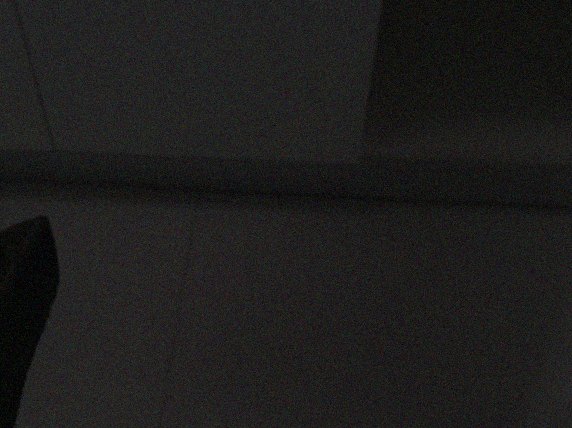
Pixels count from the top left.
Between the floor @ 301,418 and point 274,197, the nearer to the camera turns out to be the floor @ 301,418.
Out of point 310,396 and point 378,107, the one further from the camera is point 378,107.
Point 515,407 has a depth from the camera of 81.2 cm.
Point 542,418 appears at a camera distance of 80.3 cm.
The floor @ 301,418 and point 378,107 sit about 41.8 cm from each other.
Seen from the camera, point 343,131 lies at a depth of 88.4 cm.
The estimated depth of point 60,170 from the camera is 101.0 cm.
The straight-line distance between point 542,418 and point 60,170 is 69.6 cm.
